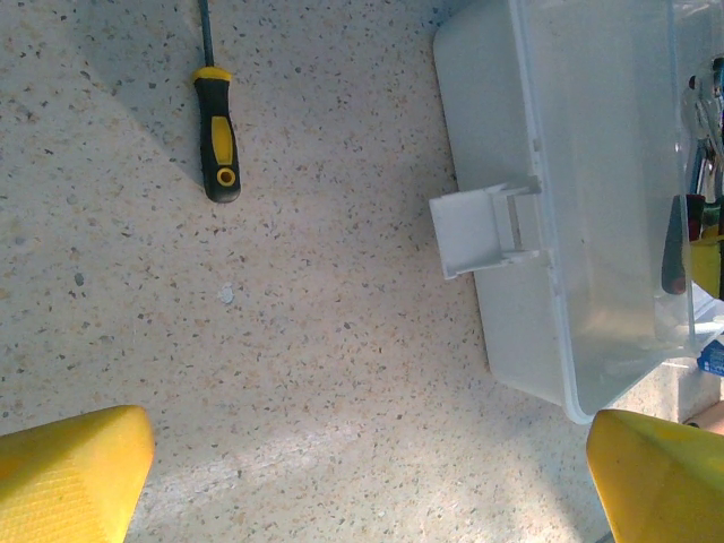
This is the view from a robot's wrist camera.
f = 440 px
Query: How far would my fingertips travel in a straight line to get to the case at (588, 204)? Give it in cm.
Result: 32.8 centimetres
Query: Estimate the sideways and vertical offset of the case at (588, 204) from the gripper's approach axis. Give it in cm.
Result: right: 17.6 centimetres; down: 3.9 centimetres
